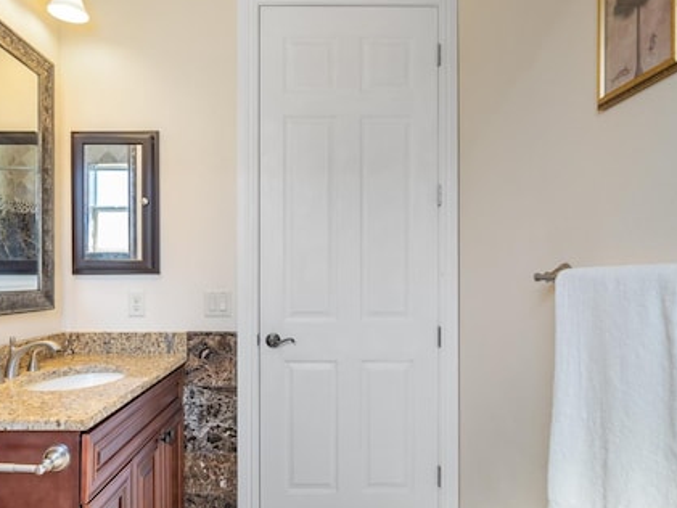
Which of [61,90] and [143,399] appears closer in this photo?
[143,399]

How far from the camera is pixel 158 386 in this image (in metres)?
1.58

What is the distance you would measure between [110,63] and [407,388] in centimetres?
202

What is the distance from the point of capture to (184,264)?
1938 mm

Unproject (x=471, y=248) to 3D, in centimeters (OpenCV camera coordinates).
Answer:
(56, -2, 188)

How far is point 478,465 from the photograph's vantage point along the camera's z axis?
5.78 feet

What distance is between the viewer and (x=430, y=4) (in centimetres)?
207

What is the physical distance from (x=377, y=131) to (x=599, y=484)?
1569 mm

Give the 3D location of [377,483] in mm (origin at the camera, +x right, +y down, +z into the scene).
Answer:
(173, 1058, 1941)

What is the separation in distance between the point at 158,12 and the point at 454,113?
4.69 feet

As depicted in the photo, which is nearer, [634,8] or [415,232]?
[634,8]

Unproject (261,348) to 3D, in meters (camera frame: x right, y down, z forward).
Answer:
(-0.36, 0.43, 1.93)

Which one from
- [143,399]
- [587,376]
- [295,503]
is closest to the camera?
[587,376]

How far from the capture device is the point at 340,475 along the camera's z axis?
6.33 ft

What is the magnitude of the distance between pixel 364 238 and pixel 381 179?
0.28 m

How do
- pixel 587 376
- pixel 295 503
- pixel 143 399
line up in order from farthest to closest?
1. pixel 295 503
2. pixel 143 399
3. pixel 587 376

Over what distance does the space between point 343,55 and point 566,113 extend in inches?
44.3

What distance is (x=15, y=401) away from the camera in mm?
1162

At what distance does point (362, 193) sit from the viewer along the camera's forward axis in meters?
2.00

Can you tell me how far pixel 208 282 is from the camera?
1.94 metres

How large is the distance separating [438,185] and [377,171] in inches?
11.3

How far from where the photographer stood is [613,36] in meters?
1.07
